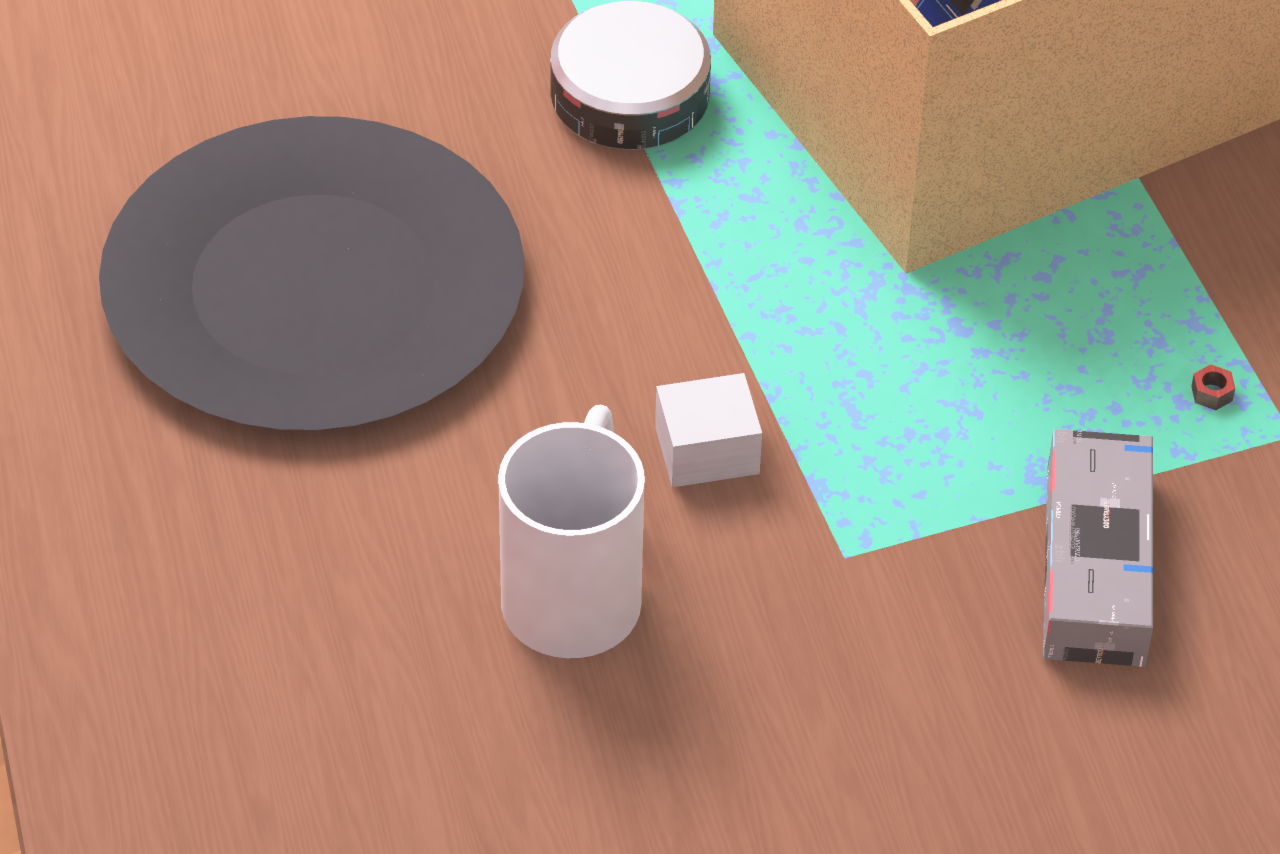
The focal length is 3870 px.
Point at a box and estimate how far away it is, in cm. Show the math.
Location: (1099, 548)
Edge pixels: (1046, 546), (1152, 549)
Apparent size = sqrt((1152 - 1046)^2 + (549 - 546)^2) = 106 px
Physical size: about 5.0 cm
Depth = focal length * physical size / apparent size = 3870 * 5.0 / 106 = 182.5 cm
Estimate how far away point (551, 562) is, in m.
1.78
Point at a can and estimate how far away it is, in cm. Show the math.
Location: (630, 75)
Edge pixels: (551, 75), (710, 75)
Apparent size = 710 - 551 = 159 px
Physical size: about 8.4 cm
Depth = focal length * physical size / apparent size = 3870 * 8.4 / 159 = 204.5 cm
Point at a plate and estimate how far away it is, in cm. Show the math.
Location: (311, 273)
Edge pixels: (99, 273), (523, 273)
Apparent size = 523 - 99 = 424 px
Physical size: about 21.5 cm
Depth = focal length * physical size / apparent size = 3870 * 21.5 / 424 = 196.2 cm
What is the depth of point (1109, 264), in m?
2.00
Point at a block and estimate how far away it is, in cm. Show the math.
Location: (708, 430)
Edge pixels: (700, 380), (716, 480)
Apparent size = sqrt((716 - 700)^2 + (480 - 380)^2) = 101 px
Physical size: about 5.0 cm
Depth = focal length * physical size / apparent size = 3870 * 5.0 / 101 = 191.6 cm
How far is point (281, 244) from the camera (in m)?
2.00
